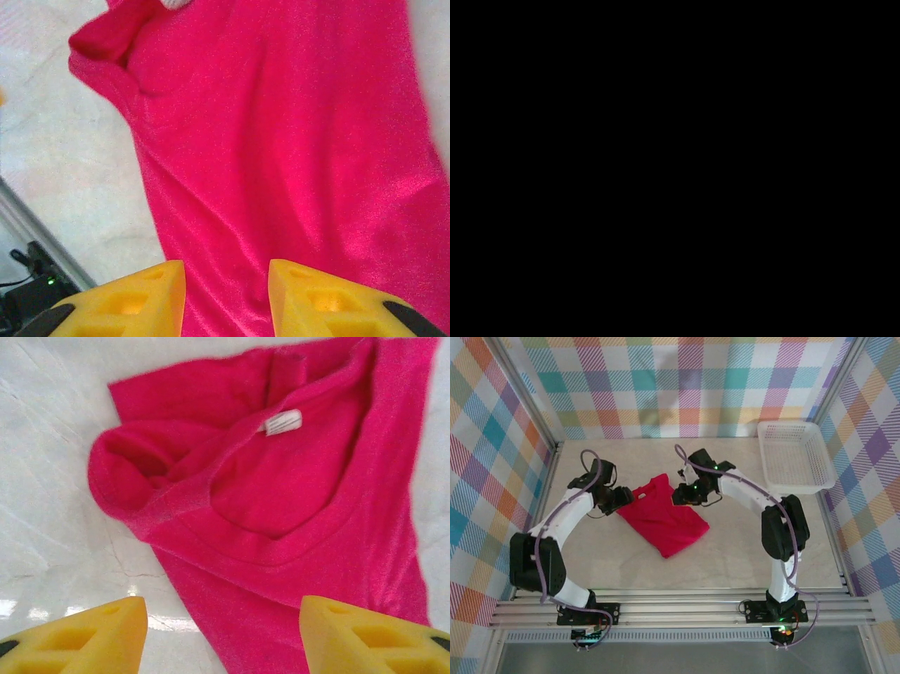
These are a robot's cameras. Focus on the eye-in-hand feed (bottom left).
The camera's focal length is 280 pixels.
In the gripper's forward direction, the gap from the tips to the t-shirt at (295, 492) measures 0.11m.
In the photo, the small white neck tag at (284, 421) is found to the right of the gripper.
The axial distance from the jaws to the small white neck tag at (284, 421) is 0.12m.
